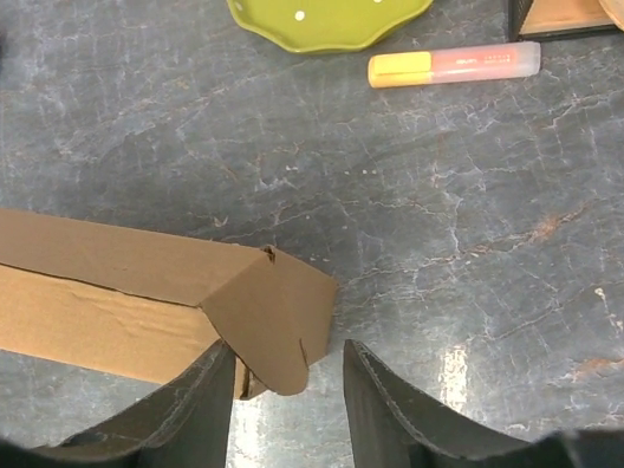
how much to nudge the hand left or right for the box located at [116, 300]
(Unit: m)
Left by 0.065 m.
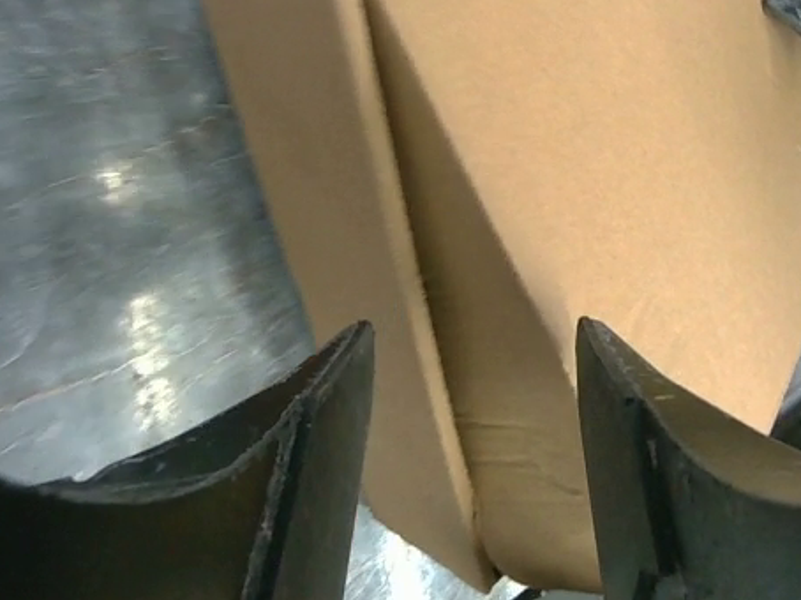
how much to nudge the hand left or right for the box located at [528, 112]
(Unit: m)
Right by 0.013 m.
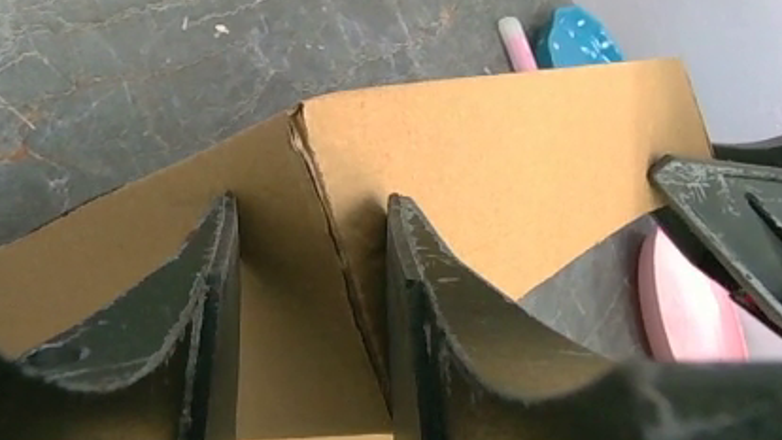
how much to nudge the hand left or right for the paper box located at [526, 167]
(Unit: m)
Right by 0.056 m.
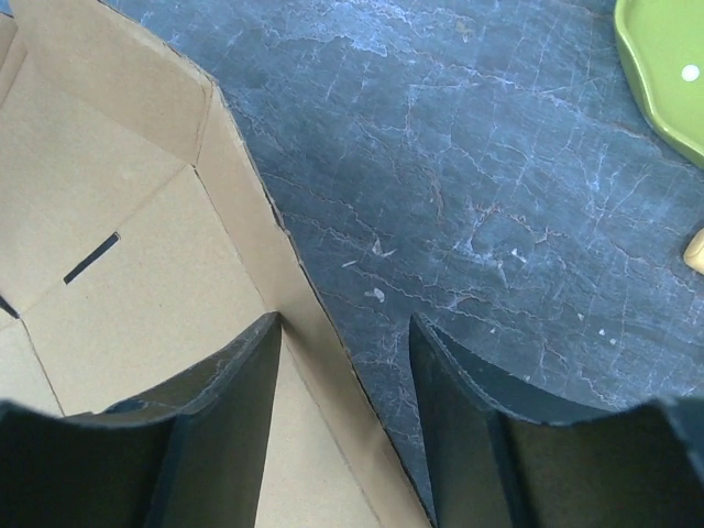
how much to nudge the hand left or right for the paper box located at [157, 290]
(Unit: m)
Left by 0.087 m.
